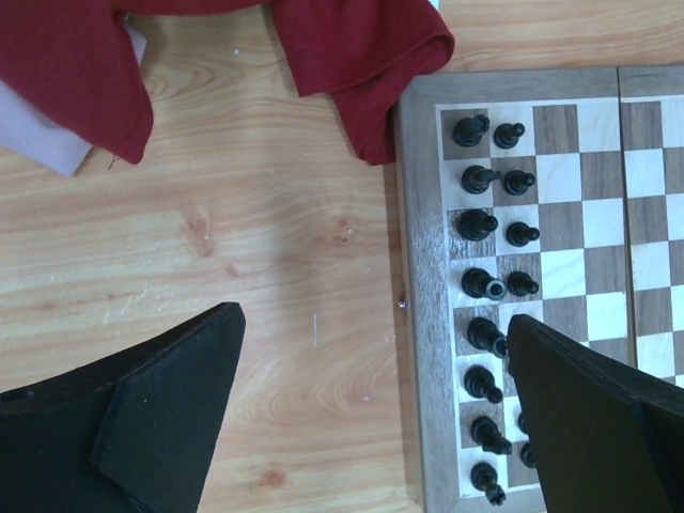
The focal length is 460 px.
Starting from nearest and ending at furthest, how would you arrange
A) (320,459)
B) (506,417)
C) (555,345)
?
1. (555,345)
2. (506,417)
3. (320,459)

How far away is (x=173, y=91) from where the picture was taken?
0.299 m

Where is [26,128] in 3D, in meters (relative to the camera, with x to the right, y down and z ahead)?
(-0.178, -0.072, 0.273)

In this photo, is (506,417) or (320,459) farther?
(320,459)

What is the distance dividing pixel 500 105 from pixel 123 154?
213mm

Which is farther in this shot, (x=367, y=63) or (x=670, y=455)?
(x=367, y=63)

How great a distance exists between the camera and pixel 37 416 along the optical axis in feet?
0.207

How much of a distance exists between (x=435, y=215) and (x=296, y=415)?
161mm

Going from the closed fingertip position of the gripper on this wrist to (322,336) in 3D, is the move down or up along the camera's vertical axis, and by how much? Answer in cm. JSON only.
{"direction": "down", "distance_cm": 3.3}

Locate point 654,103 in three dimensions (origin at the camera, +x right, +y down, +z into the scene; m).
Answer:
(0.204, -0.100, 0.286)

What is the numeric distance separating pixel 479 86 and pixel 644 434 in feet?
0.830

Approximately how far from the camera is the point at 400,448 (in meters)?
0.315

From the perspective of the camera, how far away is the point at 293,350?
12.18 inches

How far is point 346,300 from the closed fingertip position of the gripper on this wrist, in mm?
161

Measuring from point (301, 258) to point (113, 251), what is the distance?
0.387 feet

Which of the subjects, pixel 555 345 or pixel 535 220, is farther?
pixel 535 220

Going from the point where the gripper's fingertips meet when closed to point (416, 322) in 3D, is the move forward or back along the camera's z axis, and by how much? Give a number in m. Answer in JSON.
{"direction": "forward", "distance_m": 0.138}

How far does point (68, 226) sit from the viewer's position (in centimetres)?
30.0

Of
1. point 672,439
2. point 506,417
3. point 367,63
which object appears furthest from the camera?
point 506,417

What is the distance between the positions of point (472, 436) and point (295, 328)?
13.4 centimetres

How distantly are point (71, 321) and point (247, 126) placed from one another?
166 millimetres

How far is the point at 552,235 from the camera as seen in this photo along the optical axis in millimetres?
286

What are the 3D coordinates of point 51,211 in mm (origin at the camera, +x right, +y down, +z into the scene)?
(-180, -28, 299)

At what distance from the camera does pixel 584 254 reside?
11.32 inches

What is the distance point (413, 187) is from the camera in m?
0.282

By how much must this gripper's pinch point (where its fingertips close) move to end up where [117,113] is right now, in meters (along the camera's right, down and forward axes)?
(-0.091, -0.071, 0.022)

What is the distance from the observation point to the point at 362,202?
30.7cm
